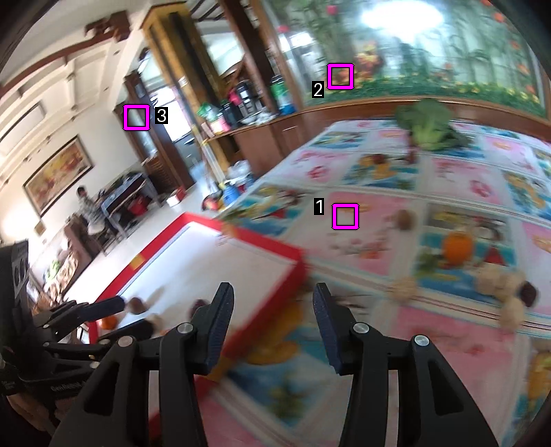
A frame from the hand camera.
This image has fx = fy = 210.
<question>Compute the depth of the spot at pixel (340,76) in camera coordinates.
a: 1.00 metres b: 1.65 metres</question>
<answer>a</answer>
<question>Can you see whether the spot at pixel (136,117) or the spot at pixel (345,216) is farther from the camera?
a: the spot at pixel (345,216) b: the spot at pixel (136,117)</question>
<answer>b</answer>
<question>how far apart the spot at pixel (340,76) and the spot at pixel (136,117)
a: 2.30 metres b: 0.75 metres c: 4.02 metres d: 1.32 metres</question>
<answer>c</answer>
